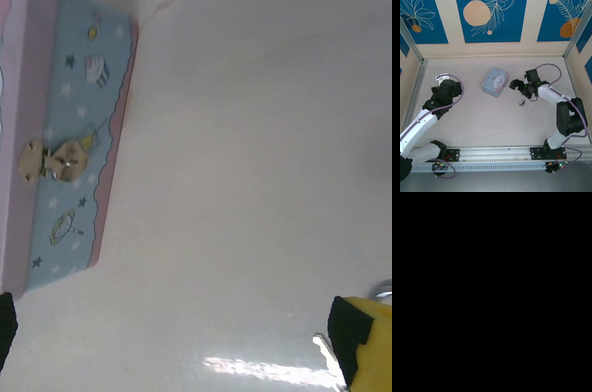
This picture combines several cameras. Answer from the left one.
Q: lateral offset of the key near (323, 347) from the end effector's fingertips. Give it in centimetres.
7.2 right
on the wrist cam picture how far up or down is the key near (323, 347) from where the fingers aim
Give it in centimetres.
5.9 down
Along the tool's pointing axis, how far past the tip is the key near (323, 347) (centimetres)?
3.4
